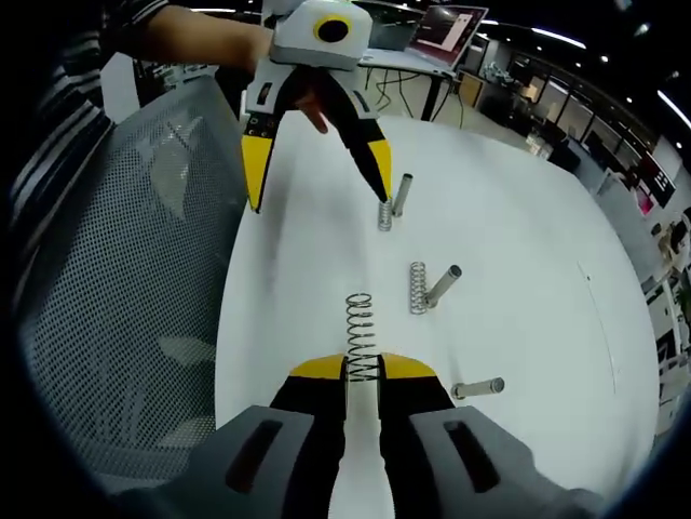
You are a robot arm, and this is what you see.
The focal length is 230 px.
checking depth order, the point at (545, 197) or the point at (175, 267) nearer the camera?
The point at (175, 267)
What is the true 3D distance from the point at (175, 267) to the point at (545, 197) in cm? A rough figure will do.
Around 71 cm
How far does the point at (407, 324) lie from the point of view of this shot in cm? A rough figure will do.
Around 20 cm
In this picture, how far from the camera is the point at (283, 133) in cm? A rough figure will do.
Around 39 cm
How far away from the viewer does the point at (306, 106) sit in cm? A rough figure will do.
Around 19 cm
